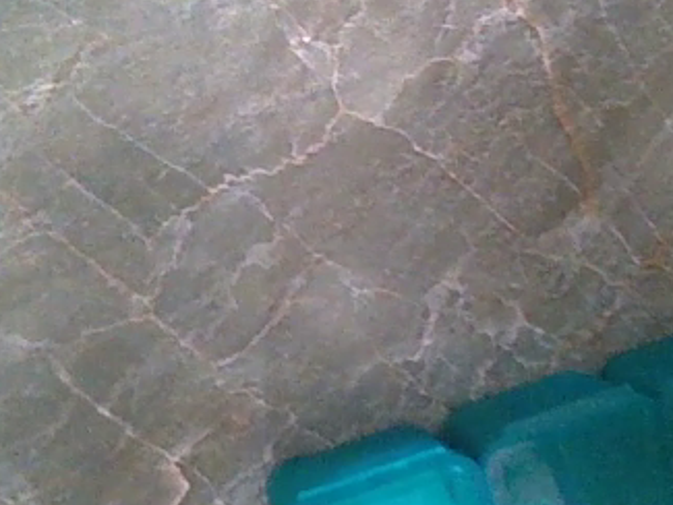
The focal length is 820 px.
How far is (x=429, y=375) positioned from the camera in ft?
0.419

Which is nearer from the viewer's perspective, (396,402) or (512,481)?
(512,481)

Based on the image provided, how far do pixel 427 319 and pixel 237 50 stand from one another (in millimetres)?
48

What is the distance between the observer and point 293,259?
4.82 inches

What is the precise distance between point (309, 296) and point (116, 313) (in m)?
0.027

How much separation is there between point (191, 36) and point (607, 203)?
7.0 centimetres

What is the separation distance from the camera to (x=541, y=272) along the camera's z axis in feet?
0.429

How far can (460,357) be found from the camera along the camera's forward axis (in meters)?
0.129

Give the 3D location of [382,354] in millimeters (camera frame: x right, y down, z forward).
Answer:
(7, 16, 126)

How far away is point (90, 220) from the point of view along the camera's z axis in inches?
4.59

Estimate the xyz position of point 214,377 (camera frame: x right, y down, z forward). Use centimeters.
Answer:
(-1.8, 1.9, 12.1)

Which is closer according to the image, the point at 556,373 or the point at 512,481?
the point at 512,481

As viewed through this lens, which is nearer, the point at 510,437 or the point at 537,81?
the point at 510,437

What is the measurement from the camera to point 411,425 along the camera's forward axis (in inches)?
4.91

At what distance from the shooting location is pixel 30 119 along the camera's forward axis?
0.114m

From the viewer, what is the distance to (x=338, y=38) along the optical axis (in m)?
0.122

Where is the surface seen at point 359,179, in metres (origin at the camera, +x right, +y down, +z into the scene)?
(0.004, -0.011, 0.124)

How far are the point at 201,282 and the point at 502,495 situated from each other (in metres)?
0.052

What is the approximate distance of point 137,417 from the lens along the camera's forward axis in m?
0.119

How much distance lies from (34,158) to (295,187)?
0.115ft
